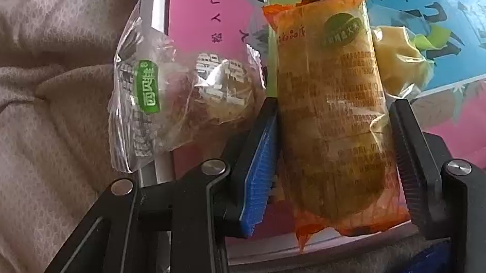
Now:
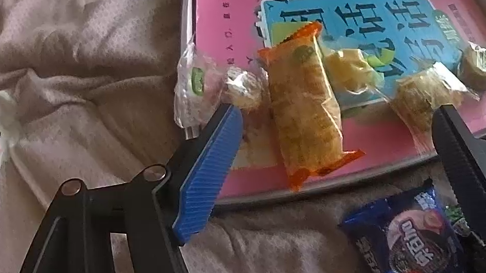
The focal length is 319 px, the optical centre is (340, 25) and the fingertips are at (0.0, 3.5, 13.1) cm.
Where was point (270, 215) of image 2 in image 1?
out of view
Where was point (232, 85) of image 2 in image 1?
[204, 87]
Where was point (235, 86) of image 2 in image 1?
[209, 88]
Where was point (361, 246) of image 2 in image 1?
out of view
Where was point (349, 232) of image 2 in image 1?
out of view
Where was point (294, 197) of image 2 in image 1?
[309, 257]
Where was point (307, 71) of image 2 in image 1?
[348, 63]
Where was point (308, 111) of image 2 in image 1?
[345, 135]
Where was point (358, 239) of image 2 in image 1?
out of view
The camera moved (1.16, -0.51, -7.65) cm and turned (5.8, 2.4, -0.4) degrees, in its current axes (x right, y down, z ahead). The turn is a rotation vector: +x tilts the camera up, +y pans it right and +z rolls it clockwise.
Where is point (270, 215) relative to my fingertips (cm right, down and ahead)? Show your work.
In image 1: out of view, so can't triangulate
Estimated depth ≈ 15.6 cm
Right of the camera ≈ -4.0 cm
Down from the camera ≈ 10.9 cm
Offset = (right, down, depth) - fingertips = (-4.0, 10.9, 15.6) - (0.0, 3.5, 13.1) = (-4.0, 7.4, 2.5) cm
Is that point where the fingertips would close? no
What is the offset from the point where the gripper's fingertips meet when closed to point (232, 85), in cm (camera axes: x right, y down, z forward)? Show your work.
In image 1: (204, 87)
Lens distortion: large, but it mostly cancels out here
With the camera's turn undone = (204, 87) rotated by (-5.8, -2.4, 0.4) degrees = (184, 122)
Disparity in x = 184 - 232 = -48 px
Pixels from centre = 184 - 340 = -156 px
Depth = (focal length * move right - pixels from centre * move ahead) / disparity = (319 * 1.16 - (-156) * (-7.65)) / (-48) = (370.04 - 1193.4) / (-48) = -823.36 / (-48) = 17.2 cm
Right of the camera ≈ -6.1 cm
Down from the camera ≈ 3.4 cm
Offset = (right, down, depth) - fingertips = (-6.1, 3.4, 17.2) - (0.0, 3.5, 13.1) = (-6.1, -0.1, 4.1) cm
Is that point where the fingertips would close? no
